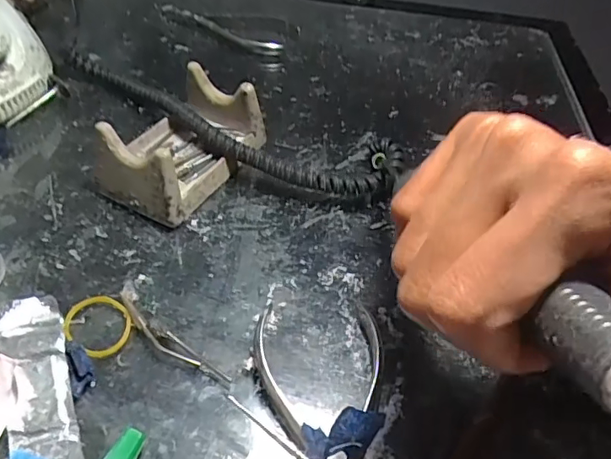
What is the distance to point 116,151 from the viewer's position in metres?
0.294

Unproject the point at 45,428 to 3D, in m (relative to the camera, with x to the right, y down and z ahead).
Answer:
(-0.105, 0.080, 0.218)

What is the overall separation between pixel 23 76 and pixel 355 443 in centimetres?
30.8

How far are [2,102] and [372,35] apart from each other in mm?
308

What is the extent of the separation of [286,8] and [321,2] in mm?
49

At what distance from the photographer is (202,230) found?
30.1cm

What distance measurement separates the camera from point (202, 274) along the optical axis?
28.2cm

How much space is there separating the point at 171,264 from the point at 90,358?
64 mm

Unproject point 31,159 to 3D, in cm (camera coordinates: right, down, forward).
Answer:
(-17.1, -4.4, 33.6)

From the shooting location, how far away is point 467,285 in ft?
0.402

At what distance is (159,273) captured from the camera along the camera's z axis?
279 mm

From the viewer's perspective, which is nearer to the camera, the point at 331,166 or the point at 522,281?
the point at 522,281

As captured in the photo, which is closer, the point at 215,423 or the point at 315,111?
the point at 215,423

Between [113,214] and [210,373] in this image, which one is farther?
[113,214]

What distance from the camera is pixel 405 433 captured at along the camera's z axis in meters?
0.228

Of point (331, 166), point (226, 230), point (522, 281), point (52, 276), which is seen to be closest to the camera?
point (522, 281)

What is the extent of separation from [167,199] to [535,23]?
42.5 centimetres

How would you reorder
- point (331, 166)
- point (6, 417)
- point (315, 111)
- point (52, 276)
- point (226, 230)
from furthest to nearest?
point (315, 111) → point (331, 166) → point (226, 230) → point (52, 276) → point (6, 417)

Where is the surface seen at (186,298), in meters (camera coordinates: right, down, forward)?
(-0.060, 0.035, 0.271)

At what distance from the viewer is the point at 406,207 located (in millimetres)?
167

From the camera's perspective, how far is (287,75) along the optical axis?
16.77 inches

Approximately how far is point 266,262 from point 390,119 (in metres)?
0.167

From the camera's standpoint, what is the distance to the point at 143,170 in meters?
0.289
